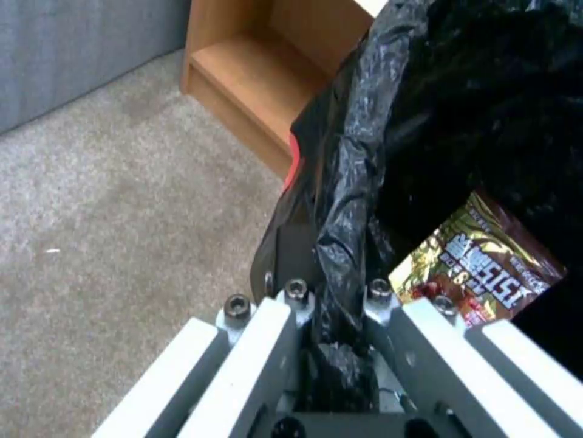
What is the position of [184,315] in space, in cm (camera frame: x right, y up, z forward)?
(-13.8, -9.5, 38.4)

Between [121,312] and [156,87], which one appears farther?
[156,87]

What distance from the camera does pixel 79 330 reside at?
12.90 inches

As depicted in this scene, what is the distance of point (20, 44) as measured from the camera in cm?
35.9

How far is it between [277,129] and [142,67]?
11.12 inches

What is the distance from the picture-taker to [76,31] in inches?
16.35

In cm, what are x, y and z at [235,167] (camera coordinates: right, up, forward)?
(-10.2, 7.0, 55.1)

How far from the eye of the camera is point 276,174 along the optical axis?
583 mm

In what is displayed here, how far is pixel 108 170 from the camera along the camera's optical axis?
17.27 inches

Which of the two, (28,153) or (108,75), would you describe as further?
(108,75)

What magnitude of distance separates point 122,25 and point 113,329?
36.6 centimetres

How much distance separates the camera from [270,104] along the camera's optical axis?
0.581 m

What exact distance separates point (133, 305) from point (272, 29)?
59.7cm

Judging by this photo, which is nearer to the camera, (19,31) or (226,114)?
(19,31)

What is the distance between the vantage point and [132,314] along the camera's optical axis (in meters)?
0.358

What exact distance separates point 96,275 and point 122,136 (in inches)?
7.68

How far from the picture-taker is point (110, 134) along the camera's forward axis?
472 millimetres

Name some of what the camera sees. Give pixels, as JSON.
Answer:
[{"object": "crinkled glossy black bag", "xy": [461, 103]}]
